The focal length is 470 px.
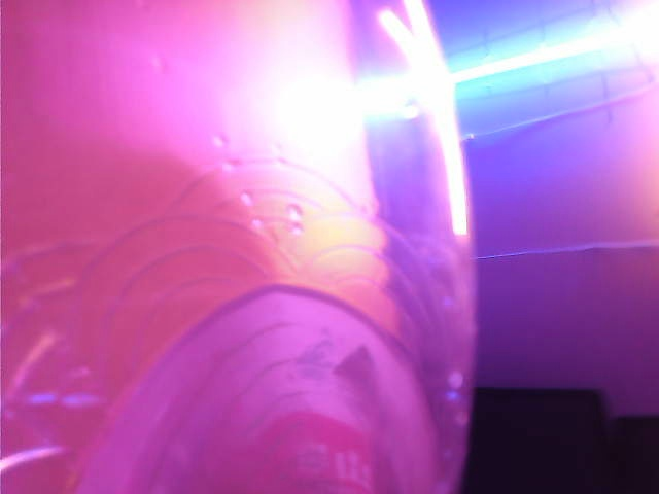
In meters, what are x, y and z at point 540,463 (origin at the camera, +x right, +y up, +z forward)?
(0.573, -0.611, 1.317)

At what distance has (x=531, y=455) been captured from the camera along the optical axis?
1331 millimetres

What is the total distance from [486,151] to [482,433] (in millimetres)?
882

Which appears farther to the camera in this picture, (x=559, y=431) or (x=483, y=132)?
(x=483, y=132)

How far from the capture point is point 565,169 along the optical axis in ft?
4.827

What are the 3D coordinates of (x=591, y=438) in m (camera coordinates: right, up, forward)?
(0.714, -0.540, 1.311)

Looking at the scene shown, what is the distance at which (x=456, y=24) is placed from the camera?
1491 mm

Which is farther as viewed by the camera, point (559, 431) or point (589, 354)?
point (589, 354)

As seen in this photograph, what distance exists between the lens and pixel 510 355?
1608 millimetres

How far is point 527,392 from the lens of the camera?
4.671 ft

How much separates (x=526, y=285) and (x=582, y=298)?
0.168 m

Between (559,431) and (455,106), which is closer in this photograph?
(559,431)

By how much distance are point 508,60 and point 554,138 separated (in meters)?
0.284

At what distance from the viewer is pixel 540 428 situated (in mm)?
1353

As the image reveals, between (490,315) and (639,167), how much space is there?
25.17 inches

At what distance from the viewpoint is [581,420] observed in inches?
52.67

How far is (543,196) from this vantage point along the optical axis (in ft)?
4.939

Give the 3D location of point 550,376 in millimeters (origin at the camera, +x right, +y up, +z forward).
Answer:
(716, -435, 1568)

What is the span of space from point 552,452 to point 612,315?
474mm

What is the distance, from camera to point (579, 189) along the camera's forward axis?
1.466 meters

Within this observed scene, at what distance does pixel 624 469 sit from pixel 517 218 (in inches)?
30.27
